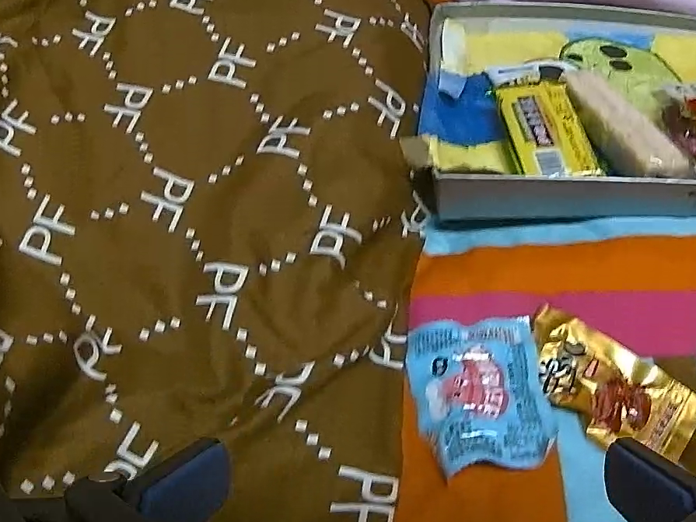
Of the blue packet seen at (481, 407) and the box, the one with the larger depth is the box.
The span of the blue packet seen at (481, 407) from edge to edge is 5.9 cm.
